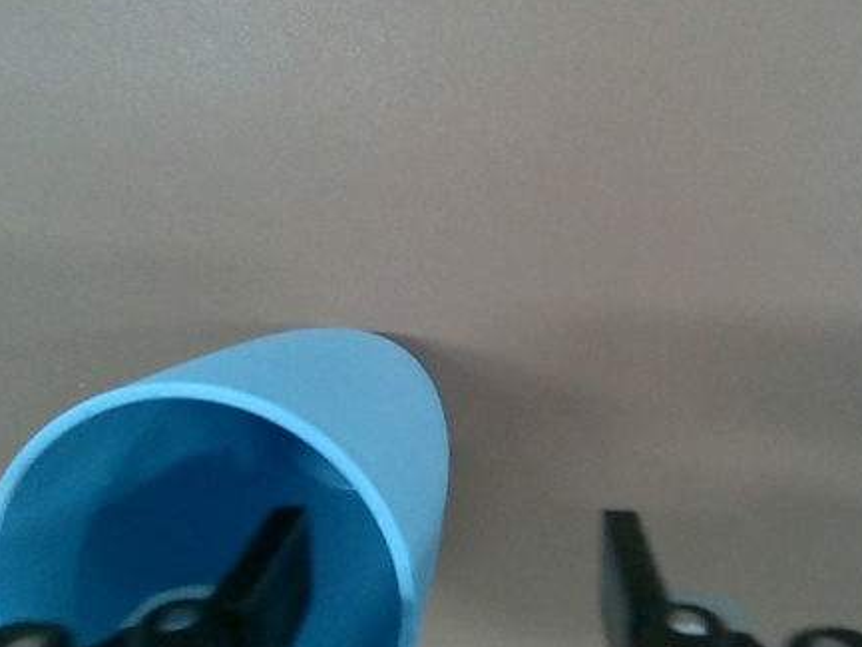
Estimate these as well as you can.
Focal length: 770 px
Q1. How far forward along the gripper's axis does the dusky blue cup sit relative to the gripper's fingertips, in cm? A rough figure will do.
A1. 1 centimetre

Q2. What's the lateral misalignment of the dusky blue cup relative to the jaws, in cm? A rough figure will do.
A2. left: 7 centimetres

